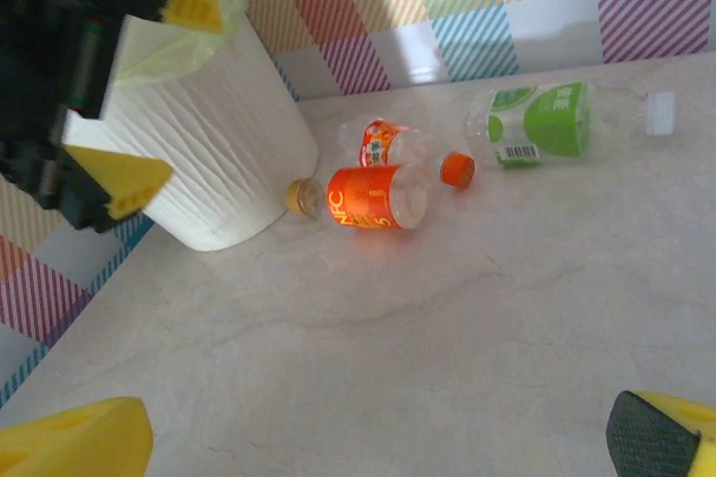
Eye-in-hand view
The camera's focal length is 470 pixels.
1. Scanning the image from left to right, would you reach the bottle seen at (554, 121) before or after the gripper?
After.
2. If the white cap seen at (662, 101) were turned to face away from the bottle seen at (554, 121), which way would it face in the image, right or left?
Right.
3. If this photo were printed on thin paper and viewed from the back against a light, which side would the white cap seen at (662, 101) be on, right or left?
Left.
